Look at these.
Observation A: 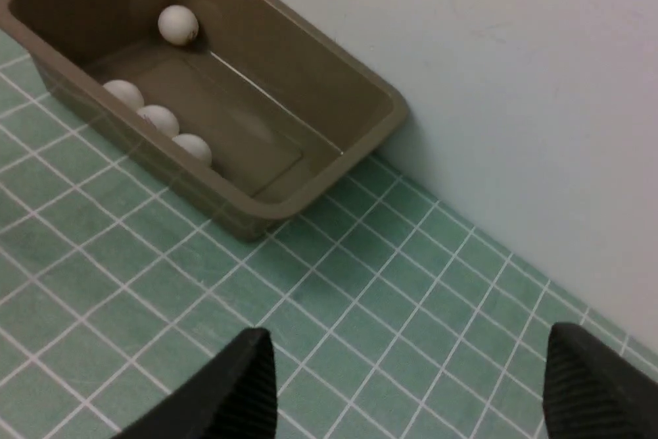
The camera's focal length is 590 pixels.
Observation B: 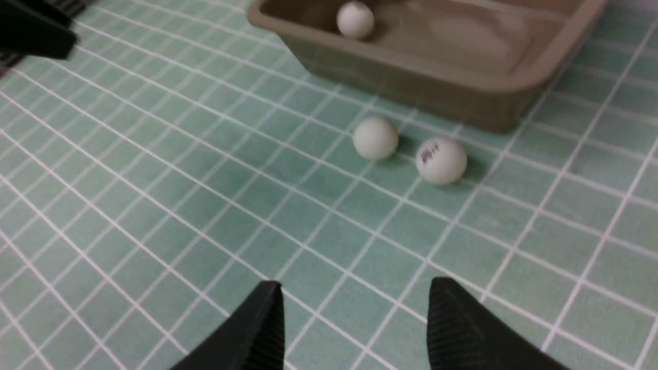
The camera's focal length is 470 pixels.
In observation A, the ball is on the left.
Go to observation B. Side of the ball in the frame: right.
